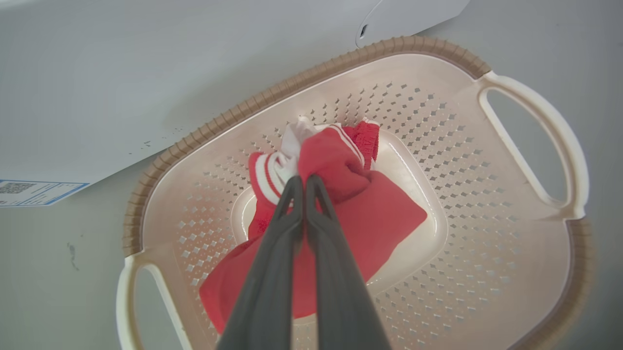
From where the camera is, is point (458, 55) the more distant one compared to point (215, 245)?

no

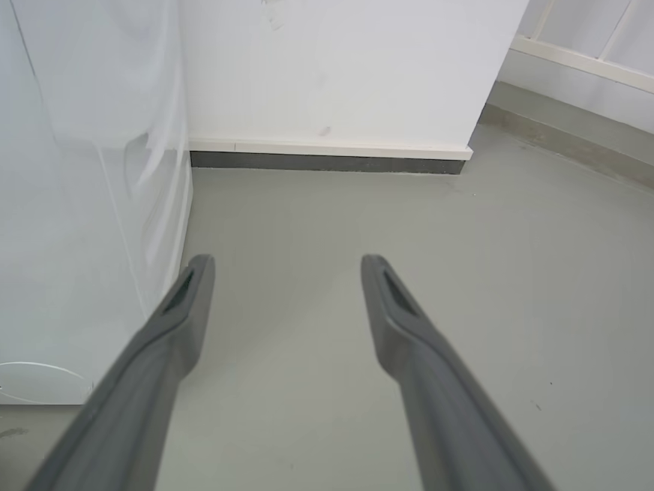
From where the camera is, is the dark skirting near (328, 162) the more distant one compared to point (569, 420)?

yes

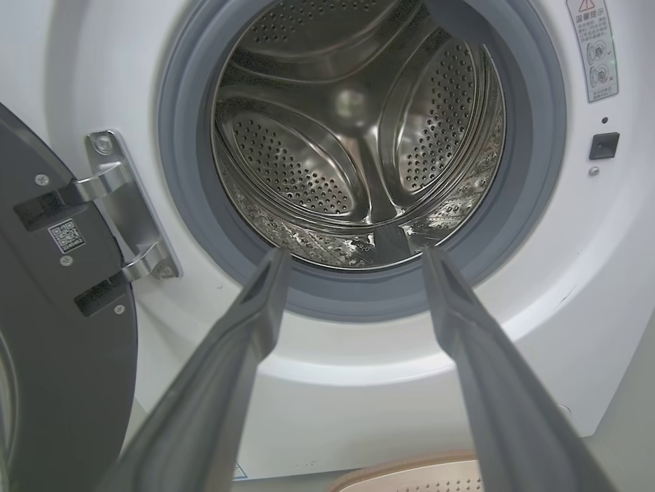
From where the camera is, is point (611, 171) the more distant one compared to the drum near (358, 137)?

no

